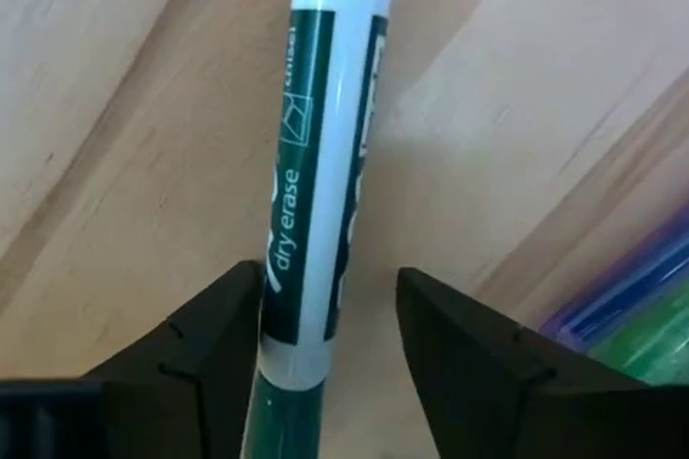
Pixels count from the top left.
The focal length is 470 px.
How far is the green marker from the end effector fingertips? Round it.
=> 3 centimeters.
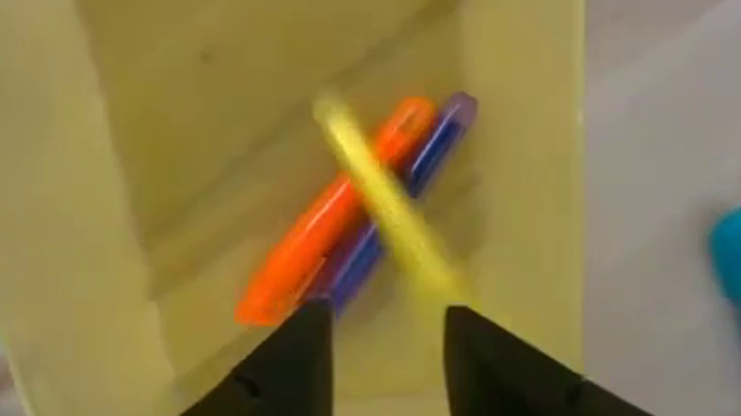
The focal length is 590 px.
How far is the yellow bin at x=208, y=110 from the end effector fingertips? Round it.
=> 10 centimeters.
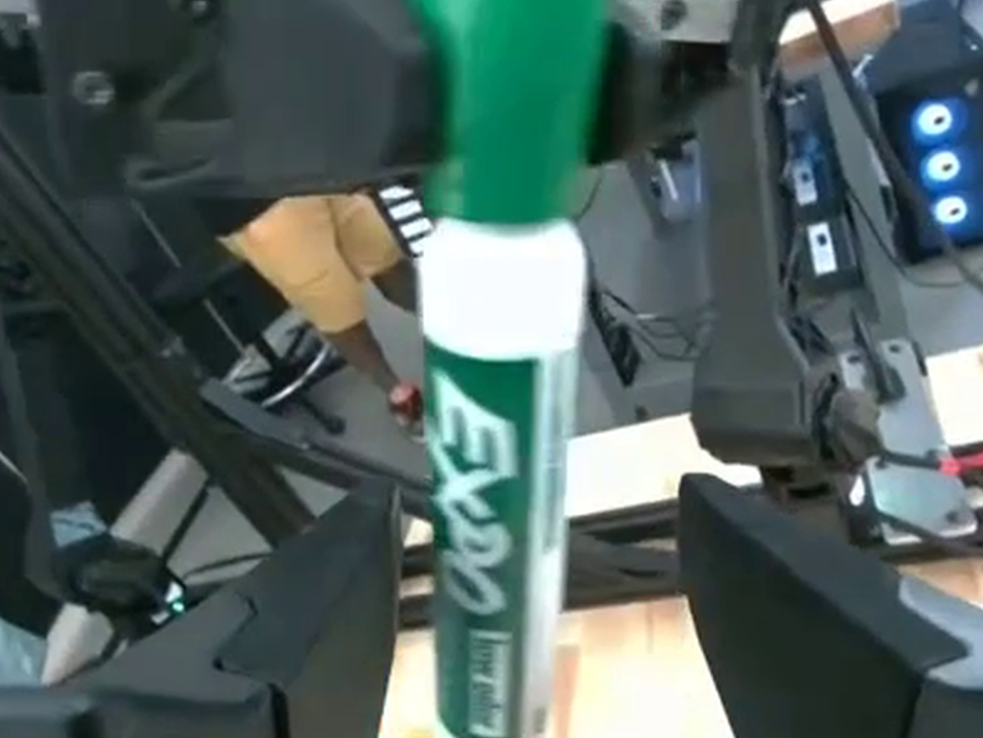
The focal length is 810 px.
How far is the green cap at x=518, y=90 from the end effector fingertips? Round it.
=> 6 centimeters.
